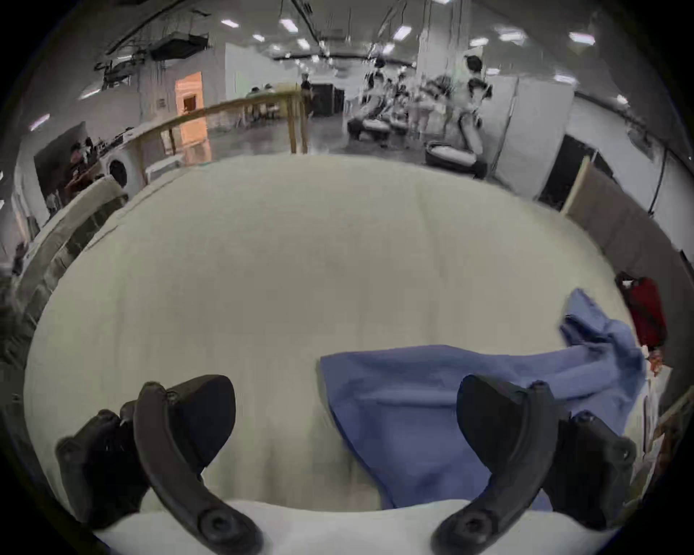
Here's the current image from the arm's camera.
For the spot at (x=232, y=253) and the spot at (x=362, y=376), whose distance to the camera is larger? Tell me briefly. That's the spot at (x=232, y=253).
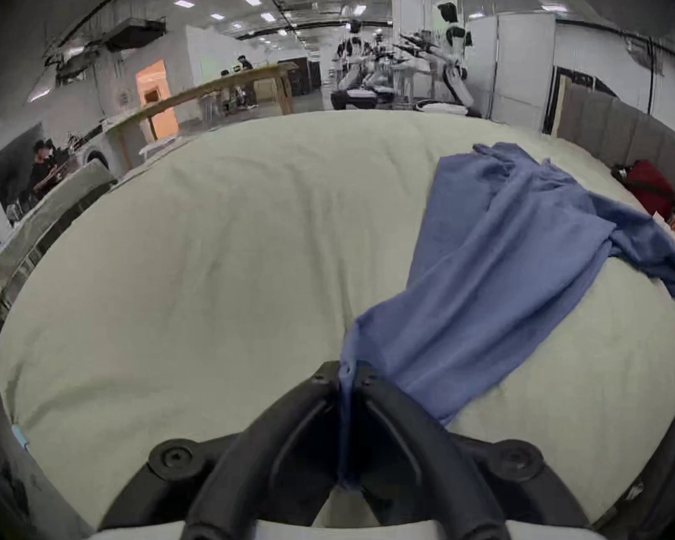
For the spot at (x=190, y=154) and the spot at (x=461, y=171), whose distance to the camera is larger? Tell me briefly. That's the spot at (x=190, y=154).
